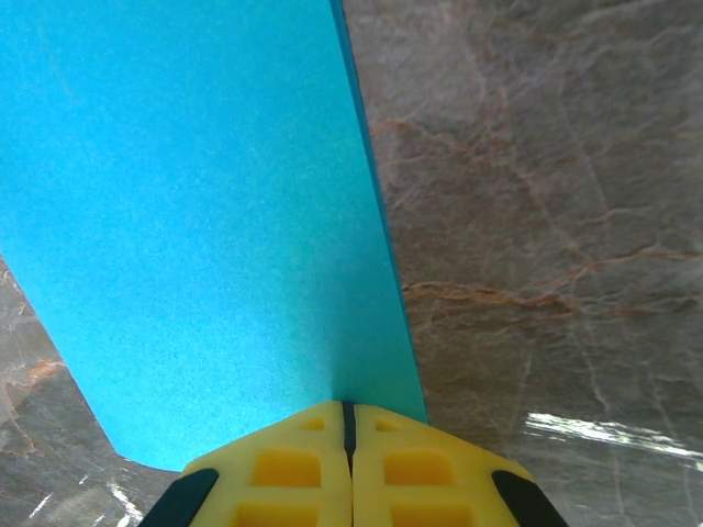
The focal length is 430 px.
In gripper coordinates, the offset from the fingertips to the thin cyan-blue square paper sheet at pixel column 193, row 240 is 1.2 inches left, 1.6 inches up and 0.1 inches forward.
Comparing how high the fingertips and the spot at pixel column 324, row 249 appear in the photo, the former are lower.
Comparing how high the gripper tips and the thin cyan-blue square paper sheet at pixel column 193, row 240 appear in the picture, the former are lower.
